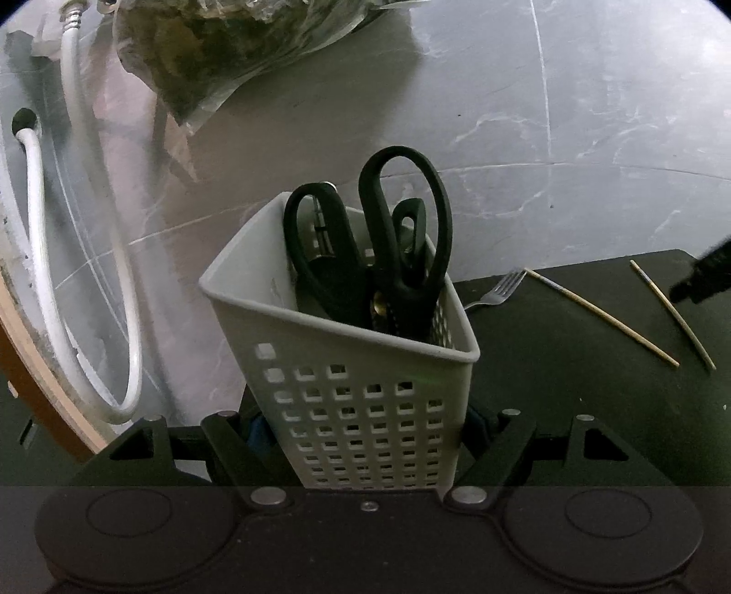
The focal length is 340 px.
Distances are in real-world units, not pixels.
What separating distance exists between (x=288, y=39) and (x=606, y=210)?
0.437m

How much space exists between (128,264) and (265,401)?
0.344 metres

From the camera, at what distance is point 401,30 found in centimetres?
25.9

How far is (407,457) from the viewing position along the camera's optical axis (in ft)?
0.388

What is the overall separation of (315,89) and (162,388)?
0.491 metres

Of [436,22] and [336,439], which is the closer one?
[336,439]

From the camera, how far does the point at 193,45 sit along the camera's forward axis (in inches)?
5.70

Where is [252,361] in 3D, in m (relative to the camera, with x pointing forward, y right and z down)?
(0.099, -0.035, 0.015)

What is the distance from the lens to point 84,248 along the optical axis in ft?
1.105

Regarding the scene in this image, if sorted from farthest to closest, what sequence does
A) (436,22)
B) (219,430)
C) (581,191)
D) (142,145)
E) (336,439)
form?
1. (581,191)
2. (142,145)
3. (436,22)
4. (336,439)
5. (219,430)

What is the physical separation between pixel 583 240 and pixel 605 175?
9.9 cm

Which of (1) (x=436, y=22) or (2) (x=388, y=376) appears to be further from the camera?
(1) (x=436, y=22)

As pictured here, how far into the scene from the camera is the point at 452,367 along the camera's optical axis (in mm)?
96

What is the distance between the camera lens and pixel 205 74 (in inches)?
6.76

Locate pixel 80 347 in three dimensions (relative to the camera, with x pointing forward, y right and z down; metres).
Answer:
(0.325, -0.376, 0.046)

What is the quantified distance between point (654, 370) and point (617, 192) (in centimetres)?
26.9

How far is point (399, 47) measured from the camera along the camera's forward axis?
26.9cm

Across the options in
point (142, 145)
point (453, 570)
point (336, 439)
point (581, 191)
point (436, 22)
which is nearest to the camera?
point (453, 570)

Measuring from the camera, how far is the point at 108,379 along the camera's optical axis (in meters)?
0.369

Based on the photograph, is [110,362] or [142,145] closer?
[142,145]

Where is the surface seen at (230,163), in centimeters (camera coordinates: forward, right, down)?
(32.0, -14.8, -16.0)

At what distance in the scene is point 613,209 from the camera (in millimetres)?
374

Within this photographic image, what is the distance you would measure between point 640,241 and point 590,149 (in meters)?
0.187
